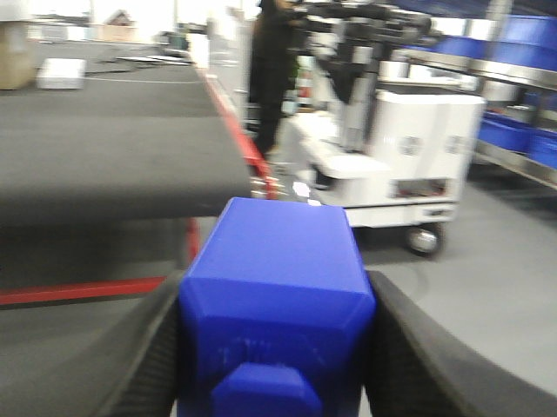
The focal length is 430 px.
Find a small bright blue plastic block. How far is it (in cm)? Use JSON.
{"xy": [256, 390], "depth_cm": 8.4}
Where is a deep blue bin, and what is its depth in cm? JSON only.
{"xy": [275, 291], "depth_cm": 9.2}
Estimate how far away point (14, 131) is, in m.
1.137
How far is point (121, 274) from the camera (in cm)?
183.8
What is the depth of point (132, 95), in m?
1.753
